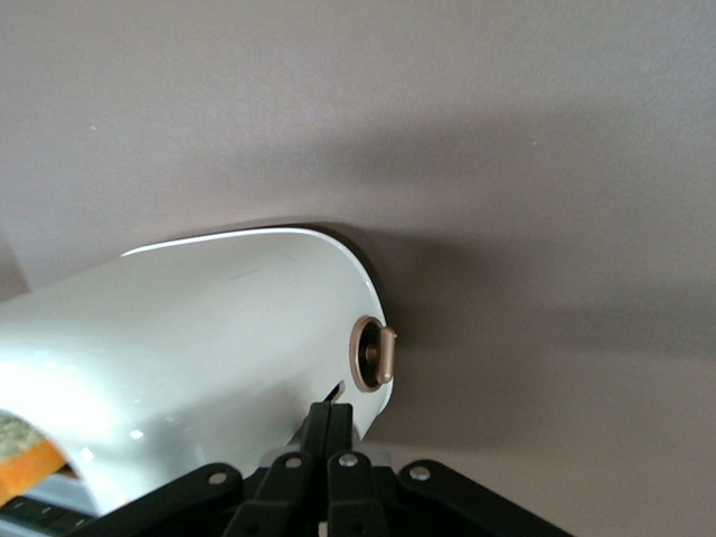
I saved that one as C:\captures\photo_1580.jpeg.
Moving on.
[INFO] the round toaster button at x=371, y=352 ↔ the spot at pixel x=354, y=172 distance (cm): 10.0
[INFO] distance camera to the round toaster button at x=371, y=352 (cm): 22.5
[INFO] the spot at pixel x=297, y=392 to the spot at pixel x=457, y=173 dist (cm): 13.1
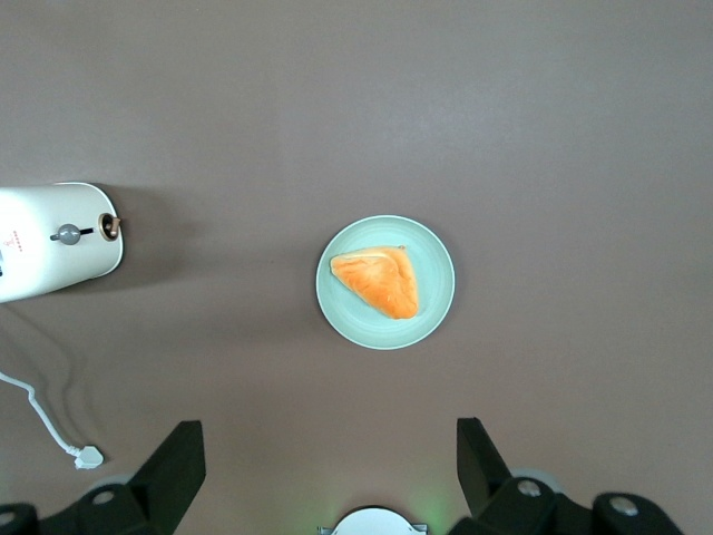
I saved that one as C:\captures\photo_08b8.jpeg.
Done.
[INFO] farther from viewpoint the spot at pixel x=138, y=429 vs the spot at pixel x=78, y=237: spot at pixel x=138, y=429
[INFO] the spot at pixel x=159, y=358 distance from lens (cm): 66.7
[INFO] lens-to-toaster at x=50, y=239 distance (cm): 48.1
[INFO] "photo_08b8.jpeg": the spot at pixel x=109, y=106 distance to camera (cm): 59.2
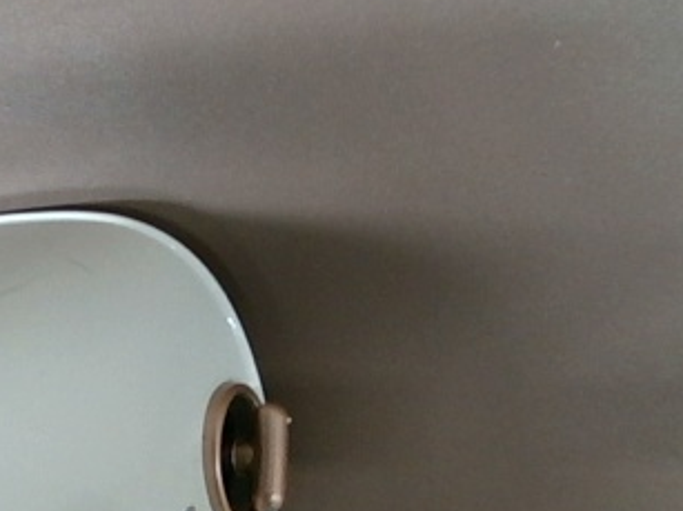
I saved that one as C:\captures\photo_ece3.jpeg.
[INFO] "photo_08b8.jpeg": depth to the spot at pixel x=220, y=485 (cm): 71.2
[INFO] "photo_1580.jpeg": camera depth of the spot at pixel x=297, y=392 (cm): 17.6
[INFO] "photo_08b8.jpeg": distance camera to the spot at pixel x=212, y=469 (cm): 70.6
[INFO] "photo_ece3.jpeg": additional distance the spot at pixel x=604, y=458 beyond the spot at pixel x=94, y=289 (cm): 4.4
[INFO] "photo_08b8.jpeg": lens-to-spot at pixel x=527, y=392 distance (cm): 67.5
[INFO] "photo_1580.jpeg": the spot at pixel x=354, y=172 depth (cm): 24.2
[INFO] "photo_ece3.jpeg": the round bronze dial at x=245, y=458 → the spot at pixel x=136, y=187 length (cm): 8.9
